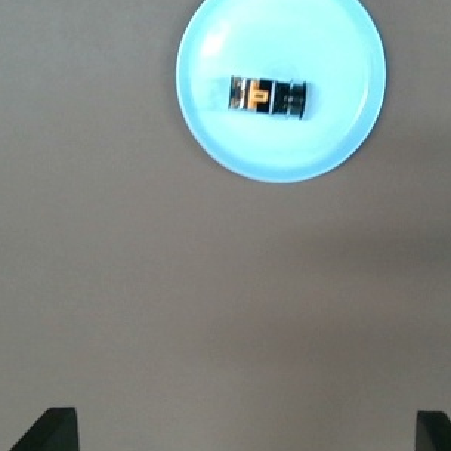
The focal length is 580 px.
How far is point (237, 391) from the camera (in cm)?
60.5
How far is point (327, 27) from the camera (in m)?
0.510
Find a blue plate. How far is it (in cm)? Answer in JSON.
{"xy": [280, 22], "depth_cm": 51.0}
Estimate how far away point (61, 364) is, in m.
0.594
